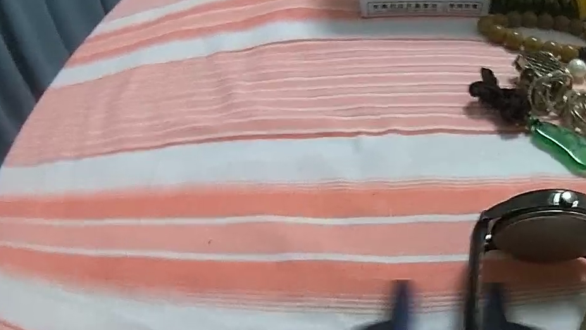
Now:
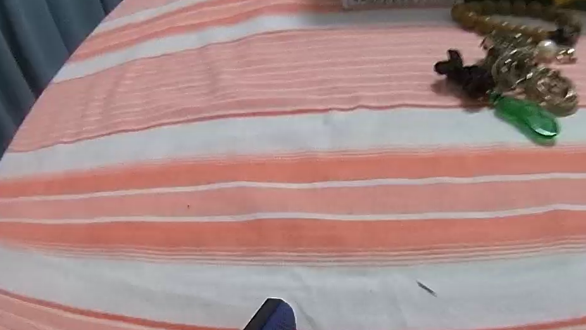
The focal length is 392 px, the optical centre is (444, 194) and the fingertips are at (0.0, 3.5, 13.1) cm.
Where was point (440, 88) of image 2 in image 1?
[473, 111]
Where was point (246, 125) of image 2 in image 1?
[267, 148]
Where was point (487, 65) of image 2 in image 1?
[523, 88]
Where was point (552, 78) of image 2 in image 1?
out of view
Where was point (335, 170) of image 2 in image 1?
[369, 203]
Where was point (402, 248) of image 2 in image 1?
[447, 293]
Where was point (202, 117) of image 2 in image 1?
[217, 137]
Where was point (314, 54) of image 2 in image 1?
[336, 68]
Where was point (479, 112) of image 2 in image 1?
[515, 139]
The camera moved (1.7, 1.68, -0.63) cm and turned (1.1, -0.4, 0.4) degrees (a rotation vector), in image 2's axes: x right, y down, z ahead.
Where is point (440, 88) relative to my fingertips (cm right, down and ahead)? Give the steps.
In image 1: (473, 111)
Lens distortion: small
Without the rotation = (473, 111) rotated by (-1.1, 0.4, -0.4) degrees = (475, 119)
Parallax in x = 475 − 440 = 35 px
Pixels from centre = 475 − 444 = 31 px
Depth = (focal length × move right − pixels from centre × move ahead) / parallax = (392 × 1.7 − 31 × (-0.63)) / 35 = (666.4 − (-19.53)) / 35 = 685.93 / 35 = 19.6 cm
Right of the camera = (x − centre x) × depth / focal length = (440 − 444) × 19.6 / 392 = -0.2 cm
Down from the camera = (y − centre y) × depth / focal length = (88 − 194) × 19.6 / 392 = -5.3 cm
Offset = (right, down, depth) − fingertips = (-0.2, -5.3, 19.6) − (0.0, 3.5, 13.1) = (-0.2, -8.8, 6.5) cm
Would the fingertips close on that exact spot? no
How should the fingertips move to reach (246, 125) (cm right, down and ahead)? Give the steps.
In image 1: (267, 148)
Lens distortion: too large to triangulate
Depth by eye ≈ 17.2 cm
Right of the camera ≈ -9.7 cm
Down from the camera ≈ -3.4 cm
Offset = (right, down, depth) − fingertips = (-9.7, -3.4, 17.2) − (0.0, 3.5, 13.1) = (-9.7, -6.9, 4.1) cm
Would the fingertips close on that exact spot? no
